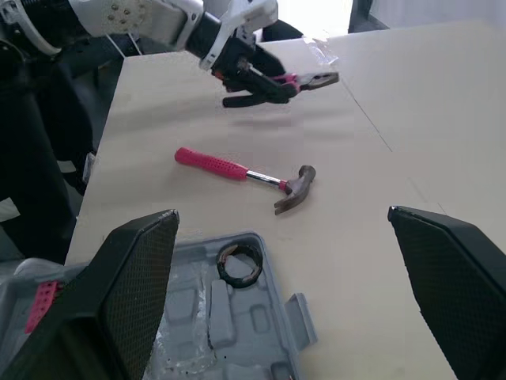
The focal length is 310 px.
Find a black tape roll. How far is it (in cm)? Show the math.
Pixel: (234, 249)
Edge pixels: (217, 266), (262, 266)
Size in pixels = 262 - 217 = 45 px
Physical size ≈ 4.2 cm
Distance = focal length * physical size / size in pixels = 310 * 4.2 / 45 = 28.9 cm
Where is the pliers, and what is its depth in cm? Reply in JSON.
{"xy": [290, 85], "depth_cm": 40.3}
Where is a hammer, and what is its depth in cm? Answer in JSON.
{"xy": [296, 188], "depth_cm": 35.6}
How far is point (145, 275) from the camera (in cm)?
7.4
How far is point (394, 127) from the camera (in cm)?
45.2
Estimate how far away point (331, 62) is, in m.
0.598
